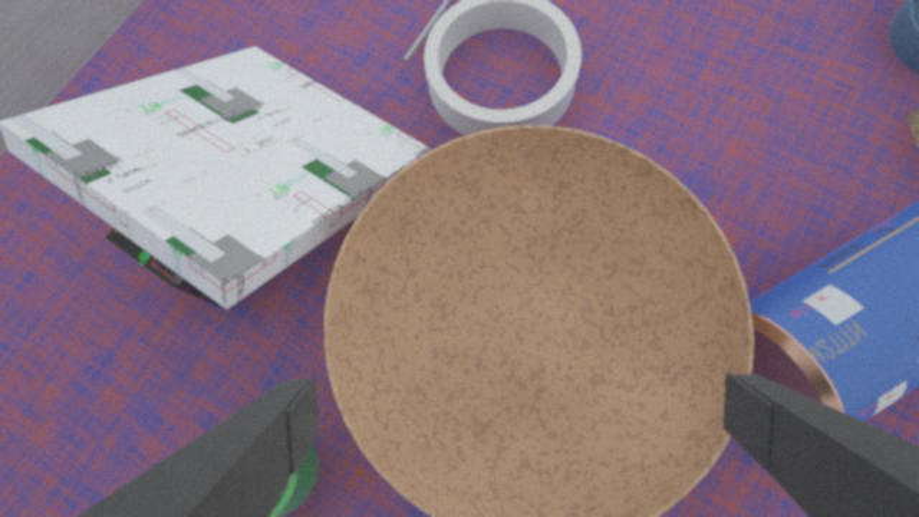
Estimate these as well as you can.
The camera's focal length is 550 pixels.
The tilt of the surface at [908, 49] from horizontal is 84 deg.
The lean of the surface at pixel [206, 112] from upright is 56 deg.
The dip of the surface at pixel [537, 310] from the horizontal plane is 0 deg.
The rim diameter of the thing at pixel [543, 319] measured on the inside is 17.7 centimeters.
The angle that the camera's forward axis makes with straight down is 18 deg.
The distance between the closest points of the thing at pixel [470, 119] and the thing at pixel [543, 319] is 3.7 centimeters.
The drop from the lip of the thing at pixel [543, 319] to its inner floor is 6.3 centimeters.
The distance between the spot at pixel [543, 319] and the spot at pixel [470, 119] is 12.0 centimeters.
